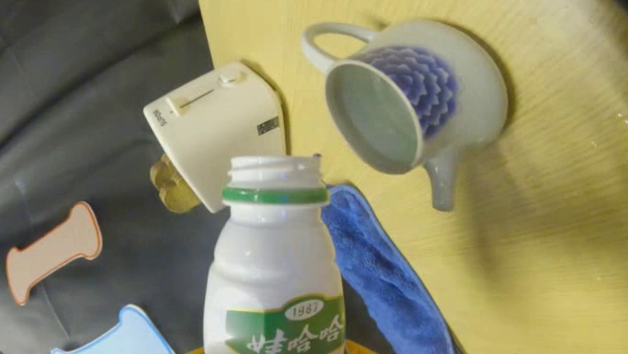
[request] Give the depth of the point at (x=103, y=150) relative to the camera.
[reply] about 0.463 metres
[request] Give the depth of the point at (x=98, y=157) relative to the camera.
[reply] about 0.458 metres
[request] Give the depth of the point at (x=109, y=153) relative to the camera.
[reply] about 0.466 metres
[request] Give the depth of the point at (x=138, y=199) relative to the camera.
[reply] about 0.446 metres
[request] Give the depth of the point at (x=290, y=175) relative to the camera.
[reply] about 0.093 metres
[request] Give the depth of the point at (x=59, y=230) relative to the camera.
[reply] about 0.394 metres
